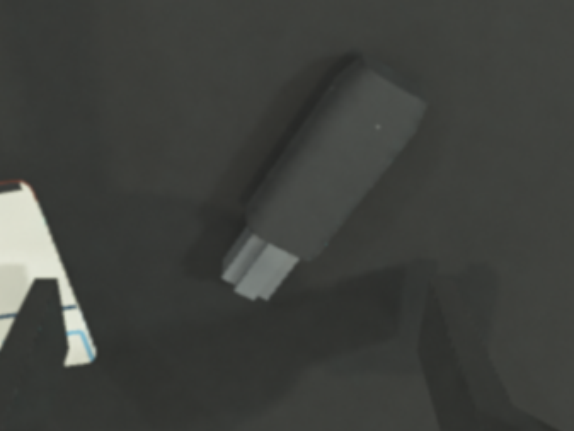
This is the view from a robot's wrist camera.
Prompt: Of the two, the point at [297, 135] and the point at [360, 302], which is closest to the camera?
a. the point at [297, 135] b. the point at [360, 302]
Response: a

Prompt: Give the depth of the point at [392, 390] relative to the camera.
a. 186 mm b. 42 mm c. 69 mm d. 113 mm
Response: a

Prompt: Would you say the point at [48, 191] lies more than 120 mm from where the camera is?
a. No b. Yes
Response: b

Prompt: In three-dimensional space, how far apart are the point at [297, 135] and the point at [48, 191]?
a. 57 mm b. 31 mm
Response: a

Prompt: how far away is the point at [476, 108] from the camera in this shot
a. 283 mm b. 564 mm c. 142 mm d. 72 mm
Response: c

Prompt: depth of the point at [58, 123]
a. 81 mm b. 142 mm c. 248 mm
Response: b

